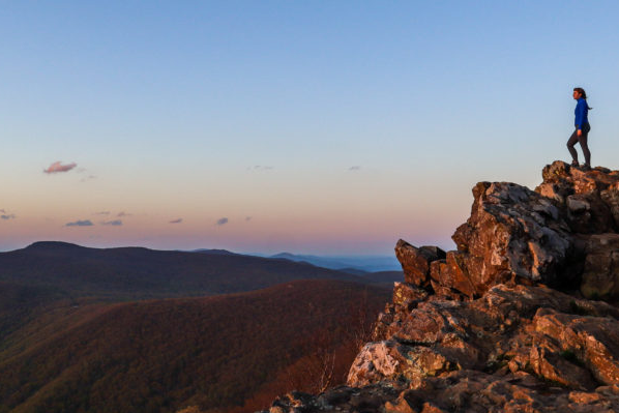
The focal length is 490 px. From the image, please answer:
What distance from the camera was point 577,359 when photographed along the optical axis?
714 inches

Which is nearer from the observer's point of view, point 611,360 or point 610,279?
point 611,360

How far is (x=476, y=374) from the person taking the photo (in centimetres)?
1870

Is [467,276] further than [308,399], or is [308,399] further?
[467,276]

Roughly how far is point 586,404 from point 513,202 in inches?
547

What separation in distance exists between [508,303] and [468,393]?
6586 millimetres

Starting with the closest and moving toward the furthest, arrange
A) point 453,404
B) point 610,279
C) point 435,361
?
point 453,404 → point 435,361 → point 610,279

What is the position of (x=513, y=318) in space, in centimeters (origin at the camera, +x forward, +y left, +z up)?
(2185, -824, -459)

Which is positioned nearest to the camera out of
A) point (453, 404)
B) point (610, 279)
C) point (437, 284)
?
point (453, 404)

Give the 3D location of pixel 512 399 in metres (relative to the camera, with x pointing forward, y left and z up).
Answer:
(16.16, -6.02, -5.83)

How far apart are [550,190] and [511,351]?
13.1 meters

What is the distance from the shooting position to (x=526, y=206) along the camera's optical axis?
90.3 ft

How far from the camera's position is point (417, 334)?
22195 mm

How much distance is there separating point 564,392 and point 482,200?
1324 centimetres

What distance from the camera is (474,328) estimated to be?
21.7 m

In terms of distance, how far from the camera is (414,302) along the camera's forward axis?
92.8ft

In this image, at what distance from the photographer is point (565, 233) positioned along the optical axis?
2675cm

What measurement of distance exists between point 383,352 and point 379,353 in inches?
7.1

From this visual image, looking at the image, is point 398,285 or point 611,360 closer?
point 611,360

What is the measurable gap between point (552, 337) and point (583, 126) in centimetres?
1538

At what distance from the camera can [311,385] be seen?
7615 centimetres

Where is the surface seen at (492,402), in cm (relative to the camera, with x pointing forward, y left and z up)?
(1649, -554, -608)

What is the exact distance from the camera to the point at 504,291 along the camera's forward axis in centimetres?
2359
